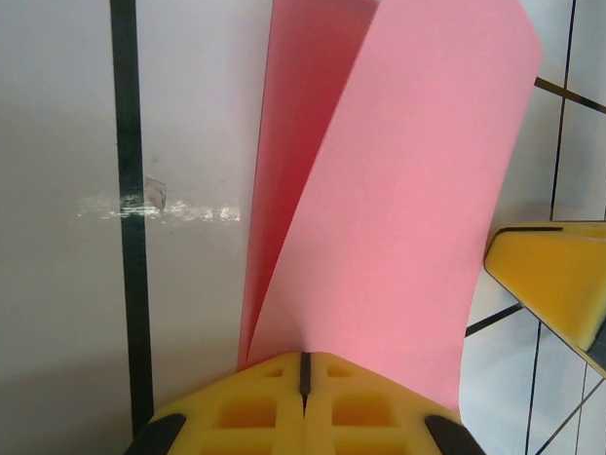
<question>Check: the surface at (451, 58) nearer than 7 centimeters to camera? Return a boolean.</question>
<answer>false</answer>
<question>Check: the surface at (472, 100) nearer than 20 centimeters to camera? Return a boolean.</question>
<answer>true</answer>
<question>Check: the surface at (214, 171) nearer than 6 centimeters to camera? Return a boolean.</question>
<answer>false</answer>
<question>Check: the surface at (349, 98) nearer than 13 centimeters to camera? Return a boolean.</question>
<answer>true</answer>
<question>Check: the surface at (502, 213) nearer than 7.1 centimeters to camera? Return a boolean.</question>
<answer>false</answer>
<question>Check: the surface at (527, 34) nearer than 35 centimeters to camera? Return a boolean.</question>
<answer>true</answer>
